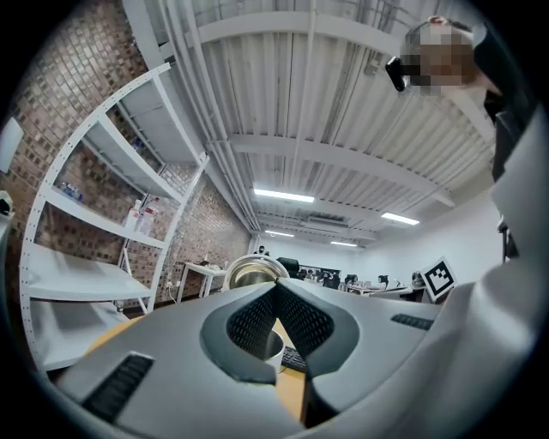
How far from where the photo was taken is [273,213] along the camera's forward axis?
4609 millimetres

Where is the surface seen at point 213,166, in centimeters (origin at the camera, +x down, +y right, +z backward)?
(-97.1, -116.4, -217.5)

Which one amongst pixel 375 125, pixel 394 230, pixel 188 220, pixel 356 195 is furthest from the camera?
pixel 394 230

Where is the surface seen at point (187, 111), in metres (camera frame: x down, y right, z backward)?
(-1.447, -1.182, -1.226)

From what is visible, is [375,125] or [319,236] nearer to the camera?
[375,125]

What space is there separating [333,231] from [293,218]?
4.684 ft

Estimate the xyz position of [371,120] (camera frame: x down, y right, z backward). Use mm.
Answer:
(-1330, 1292, -1251)

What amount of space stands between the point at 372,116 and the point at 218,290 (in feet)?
15.938

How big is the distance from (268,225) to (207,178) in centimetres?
314.1

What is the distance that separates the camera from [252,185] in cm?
325.7

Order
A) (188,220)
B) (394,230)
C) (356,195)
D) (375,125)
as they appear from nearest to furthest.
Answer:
(375,125), (188,220), (356,195), (394,230)

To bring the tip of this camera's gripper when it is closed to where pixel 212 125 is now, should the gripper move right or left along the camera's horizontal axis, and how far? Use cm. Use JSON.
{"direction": "left", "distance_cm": 85.4}

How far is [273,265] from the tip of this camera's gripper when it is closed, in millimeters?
125

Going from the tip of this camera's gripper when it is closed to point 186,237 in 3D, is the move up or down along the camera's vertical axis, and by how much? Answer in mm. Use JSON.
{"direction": "down", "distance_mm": 246}

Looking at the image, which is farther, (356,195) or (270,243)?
(270,243)

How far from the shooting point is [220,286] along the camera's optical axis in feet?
10.953

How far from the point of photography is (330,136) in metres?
1.665

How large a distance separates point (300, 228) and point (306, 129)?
137.86 inches

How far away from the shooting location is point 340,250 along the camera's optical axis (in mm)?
4558

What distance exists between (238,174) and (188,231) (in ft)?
4.384

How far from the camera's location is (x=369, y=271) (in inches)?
157.39

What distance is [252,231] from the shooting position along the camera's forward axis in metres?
5.070

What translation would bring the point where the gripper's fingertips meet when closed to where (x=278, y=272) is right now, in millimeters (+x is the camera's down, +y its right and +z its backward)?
(46, -3, -121)

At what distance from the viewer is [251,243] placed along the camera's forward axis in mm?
5095

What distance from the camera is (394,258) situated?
10.729ft

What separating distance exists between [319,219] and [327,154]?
251.1 cm

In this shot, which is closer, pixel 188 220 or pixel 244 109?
pixel 244 109
